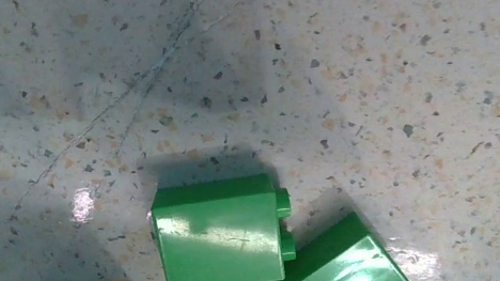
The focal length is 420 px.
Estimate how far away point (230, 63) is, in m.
0.129
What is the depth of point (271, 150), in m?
0.138
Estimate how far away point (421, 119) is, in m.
0.135
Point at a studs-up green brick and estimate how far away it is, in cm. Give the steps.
Pixel: (221, 235)
Edge pixels: (158, 243), (282, 226)
Size in the image = sqrt((282 - 158)^2 + (243 - 226)^2) = 125 px
True size: about 3.9 cm
Depth = focal length * true size / size in the image = 420 * 3.9 / 125 = 13.1 cm
